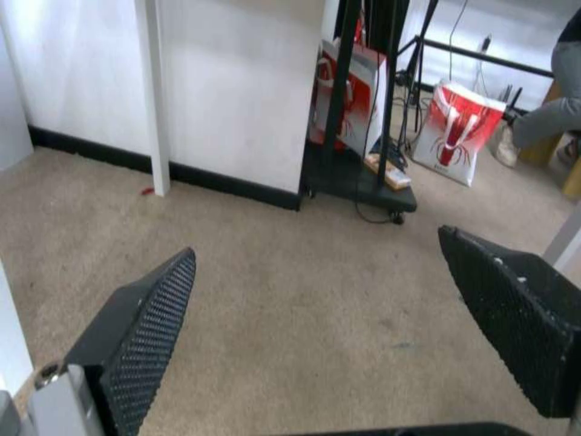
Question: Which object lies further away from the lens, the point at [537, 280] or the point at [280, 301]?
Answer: The point at [280, 301]

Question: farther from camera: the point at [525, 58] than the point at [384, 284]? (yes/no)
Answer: Yes

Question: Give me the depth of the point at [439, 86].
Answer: 1.353 m

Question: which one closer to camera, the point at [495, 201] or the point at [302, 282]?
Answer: The point at [302, 282]

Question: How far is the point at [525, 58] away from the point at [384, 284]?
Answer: 2.744 m

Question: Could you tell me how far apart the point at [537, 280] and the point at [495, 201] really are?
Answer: 1.556 m

